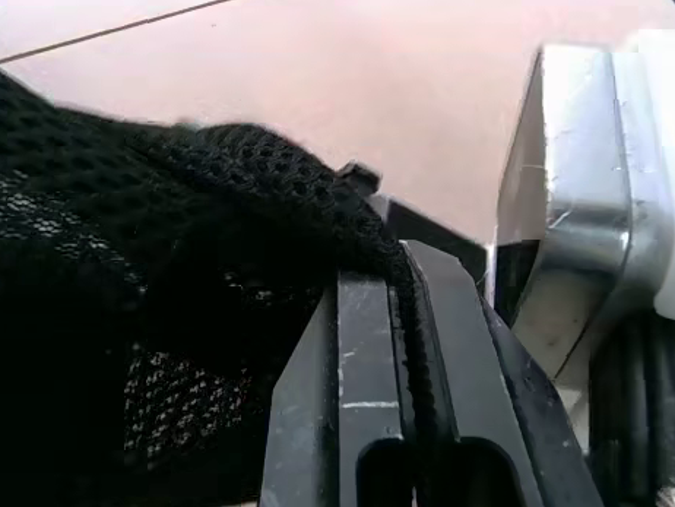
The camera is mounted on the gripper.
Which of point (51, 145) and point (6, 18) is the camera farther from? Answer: Point (6, 18)
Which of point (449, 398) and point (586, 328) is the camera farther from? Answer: Point (586, 328)
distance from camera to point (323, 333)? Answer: Approx. 7.0 cm
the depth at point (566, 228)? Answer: Approx. 7.9 cm
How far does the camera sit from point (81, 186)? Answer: Approx. 8.6 cm
